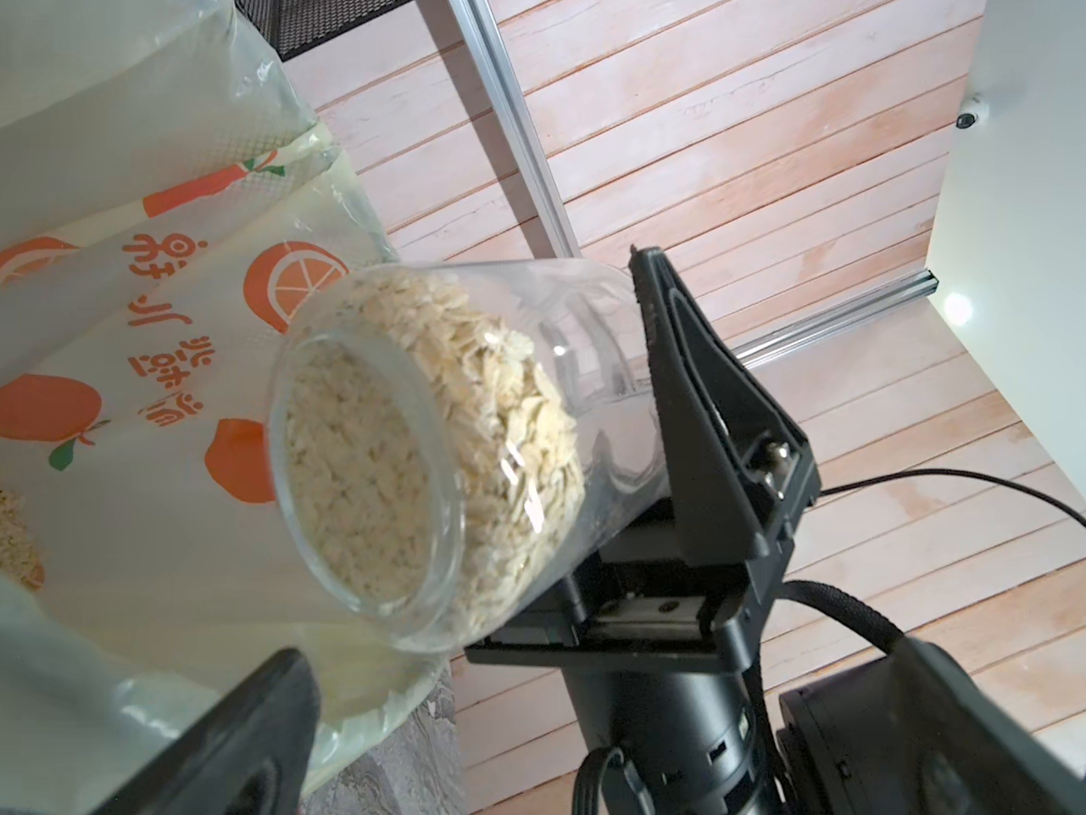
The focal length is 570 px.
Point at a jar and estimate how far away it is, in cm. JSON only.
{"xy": [469, 446], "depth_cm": 10.6}
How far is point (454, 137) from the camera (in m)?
0.569
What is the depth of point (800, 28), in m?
0.615
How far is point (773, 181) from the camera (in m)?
0.759
